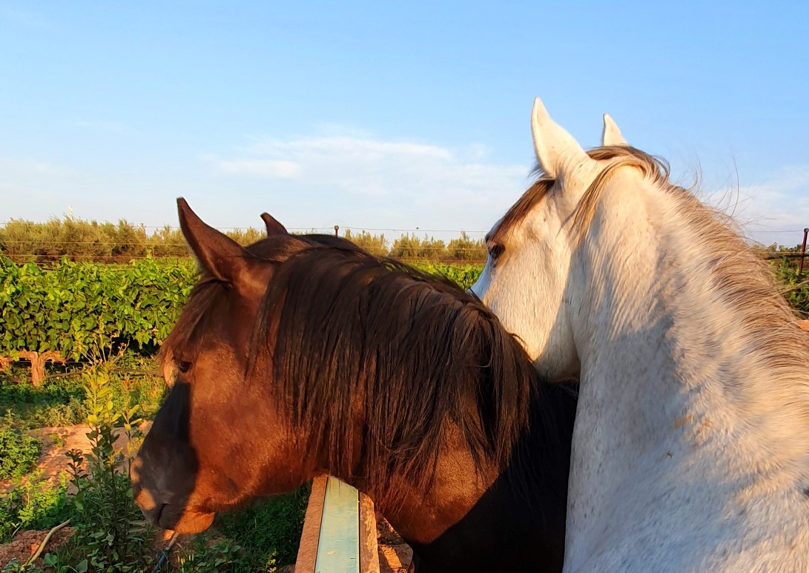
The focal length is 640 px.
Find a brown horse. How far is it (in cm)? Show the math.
Location: (358, 403)
Edges: (170, 336), (566, 477)
Apparent span = √((566 − 170)² + (477 − 336)²) = 420 px
Actual span ≈ 87.0 cm
Distance = focal length × actual span / apparent span = 640 × 87.0 / 420 = 132.6 cm
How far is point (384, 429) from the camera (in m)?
1.30
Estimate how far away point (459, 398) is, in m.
1.27
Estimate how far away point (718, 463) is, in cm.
87.2
